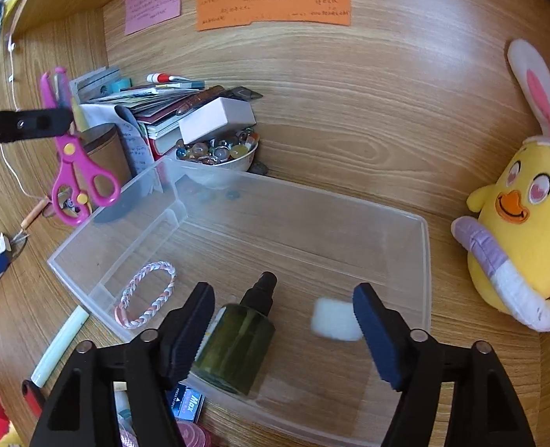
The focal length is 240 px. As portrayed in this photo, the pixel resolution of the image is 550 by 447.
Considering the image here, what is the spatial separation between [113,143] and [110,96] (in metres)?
0.09

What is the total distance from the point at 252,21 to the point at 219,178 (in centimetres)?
20.8

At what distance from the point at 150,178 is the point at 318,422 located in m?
0.26

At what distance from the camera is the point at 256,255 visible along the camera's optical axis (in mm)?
232

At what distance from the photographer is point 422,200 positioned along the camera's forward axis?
0.28 meters

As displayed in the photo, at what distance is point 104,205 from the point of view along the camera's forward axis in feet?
0.56

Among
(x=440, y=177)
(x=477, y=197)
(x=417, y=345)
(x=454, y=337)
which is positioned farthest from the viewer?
(x=440, y=177)

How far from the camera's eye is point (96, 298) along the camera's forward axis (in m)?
0.17

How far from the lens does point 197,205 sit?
0.27 m

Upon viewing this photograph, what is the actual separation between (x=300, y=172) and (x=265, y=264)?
0.16 m

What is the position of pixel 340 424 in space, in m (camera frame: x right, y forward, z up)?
(0.044, 0.119, -0.139)

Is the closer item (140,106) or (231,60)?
(140,106)

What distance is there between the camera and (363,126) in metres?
0.26

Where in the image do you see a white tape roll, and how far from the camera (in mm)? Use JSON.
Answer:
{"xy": [336, 319], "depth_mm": 180}

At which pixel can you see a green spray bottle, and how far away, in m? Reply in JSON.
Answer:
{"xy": [236, 351], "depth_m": 0.125}

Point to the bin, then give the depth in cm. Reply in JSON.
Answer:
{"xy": [426, 261], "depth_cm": 13.2}

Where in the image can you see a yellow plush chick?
(534, 218)

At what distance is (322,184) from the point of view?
1.059 ft

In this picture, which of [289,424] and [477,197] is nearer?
[289,424]

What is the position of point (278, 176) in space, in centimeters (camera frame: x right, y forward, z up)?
(0.4, 33.9, 6.7)

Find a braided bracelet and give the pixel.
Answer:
(146,294)

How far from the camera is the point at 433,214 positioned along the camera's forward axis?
0.907 ft
